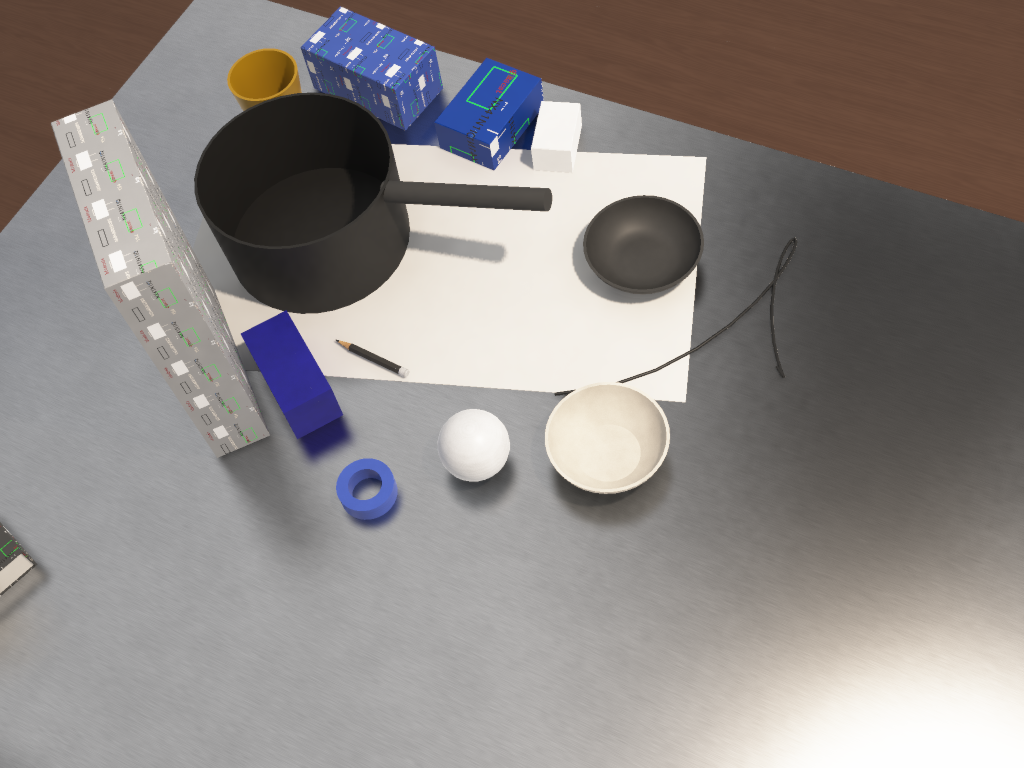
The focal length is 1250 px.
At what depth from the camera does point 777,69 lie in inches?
88.49

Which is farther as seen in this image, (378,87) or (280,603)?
(378,87)

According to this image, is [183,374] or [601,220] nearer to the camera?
[183,374]

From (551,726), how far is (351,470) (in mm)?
301

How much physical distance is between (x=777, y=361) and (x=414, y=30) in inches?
56.64

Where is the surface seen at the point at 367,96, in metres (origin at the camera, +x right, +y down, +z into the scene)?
(-0.161, -0.320, 1.387)

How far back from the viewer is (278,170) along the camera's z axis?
4.458 feet

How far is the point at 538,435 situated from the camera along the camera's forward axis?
3.880 ft

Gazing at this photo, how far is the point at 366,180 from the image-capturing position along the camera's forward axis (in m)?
1.36

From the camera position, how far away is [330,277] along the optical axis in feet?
4.04

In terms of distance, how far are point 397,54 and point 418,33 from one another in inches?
42.06

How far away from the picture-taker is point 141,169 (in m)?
1.05

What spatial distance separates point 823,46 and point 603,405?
4.430 feet

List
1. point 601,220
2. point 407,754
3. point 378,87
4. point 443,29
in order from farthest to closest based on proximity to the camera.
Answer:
point 443,29
point 378,87
point 601,220
point 407,754

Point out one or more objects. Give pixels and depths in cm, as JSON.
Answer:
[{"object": "pot", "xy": [313, 193], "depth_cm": 135.8}, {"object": "bowl", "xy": [607, 437], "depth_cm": 116.9}]

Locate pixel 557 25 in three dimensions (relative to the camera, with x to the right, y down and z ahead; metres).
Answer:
(0.086, -0.680, 2.361)

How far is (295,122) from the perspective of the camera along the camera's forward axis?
4.308ft

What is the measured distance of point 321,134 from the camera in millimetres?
1330
